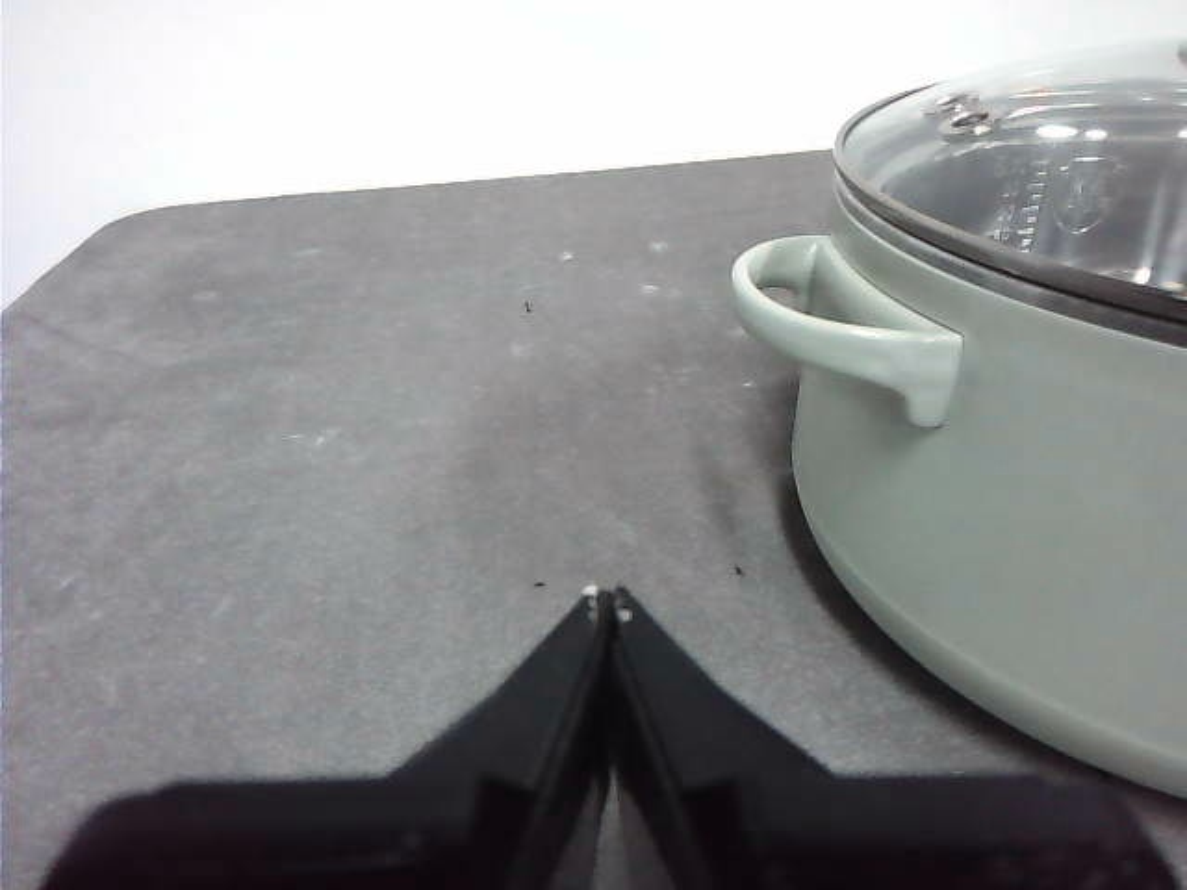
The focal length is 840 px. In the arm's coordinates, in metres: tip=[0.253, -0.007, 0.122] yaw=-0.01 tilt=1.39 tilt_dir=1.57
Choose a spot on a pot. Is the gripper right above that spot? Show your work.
Pot: at (987, 334)
Spot straight below the gripper: below the picture
Error right in the picture: about 0.085 m
Error up in the picture: about 0.073 m
Picture right, in the arm's axes = (cos(yaw), sin(yaw)) = (cos(-0.01), sin(-0.01)) = (1.000, -0.010)
Picture up, in the arm's axes = (-sin(yaw), cos(yaw)) = (0.010, 1.000)
Move = error right * picture right + error up * picture up = 0.085 * (1.000, -0.010) + 0.073 * (0.010, 1.000) = (0.086, 0.072) m
Target = tip + move = (0.253, -0.007) + (0.086, 0.072) = (0.339, 0.065) m
Length of the move = sqrt(0.086^2 + 0.072^2) = 0.112 m
Lined up (within 0.02 m)? 0.112 >= 0.02, so no
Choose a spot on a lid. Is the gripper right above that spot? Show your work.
Lid: at (1041, 171)
Spot straight below the gripper: below the picture
Error right in the picture: about 0.161 m
Error up in the picture: about 0.220 m
Picture right, in the arm's axes = (cos(yaw), sin(yaw)) = (cos(-0.01), sin(-0.01)) = (1.000, -0.010)
Picture up, in the arm's axes = (-sin(yaw), cos(yaw)) = (0.010, 1.000)
Move = error right * picture right + error up * picture up = 0.161 * (1.000, -0.010) + 0.220 * (0.010, 1.000) = (0.163, 0.218) m
Target = tip + move = (0.253, -0.007) + (0.163, 0.218) = (0.416, 0.211) m
Length of the move = sqrt(0.163^2 + 0.218^2) = 0.272 m
Lined up (within 0.02 m)? 0.272 >= 0.02, so no
